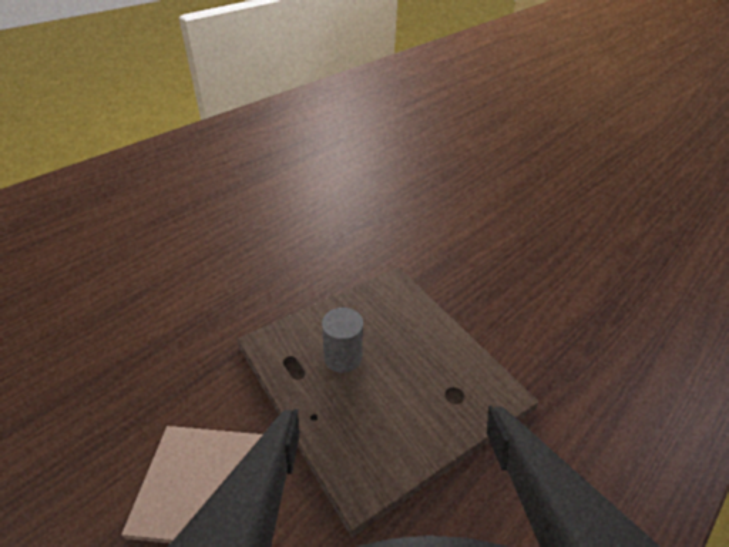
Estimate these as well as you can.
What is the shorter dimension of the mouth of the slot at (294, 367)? approx. 0.8 centimetres
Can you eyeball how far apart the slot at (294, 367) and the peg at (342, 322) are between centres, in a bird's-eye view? approx. 2.8 centimetres
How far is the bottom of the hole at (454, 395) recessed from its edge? approx. 0.5 centimetres
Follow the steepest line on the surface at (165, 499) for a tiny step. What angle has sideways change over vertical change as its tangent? approx. 90°
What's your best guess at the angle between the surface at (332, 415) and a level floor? approx. 0°
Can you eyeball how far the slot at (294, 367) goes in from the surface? approx. 0.6 centimetres
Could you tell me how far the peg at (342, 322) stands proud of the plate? approx. 2.9 centimetres
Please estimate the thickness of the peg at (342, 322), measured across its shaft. approx. 2.2 centimetres
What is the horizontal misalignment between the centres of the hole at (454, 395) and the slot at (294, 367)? approx. 9.0 centimetres
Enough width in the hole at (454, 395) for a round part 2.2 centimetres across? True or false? false
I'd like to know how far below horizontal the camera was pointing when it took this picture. approx. 43°
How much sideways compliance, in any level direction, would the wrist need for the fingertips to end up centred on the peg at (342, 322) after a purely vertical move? approx. 8.2 centimetres
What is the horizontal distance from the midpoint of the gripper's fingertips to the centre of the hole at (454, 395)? approx. 6.7 centimetres
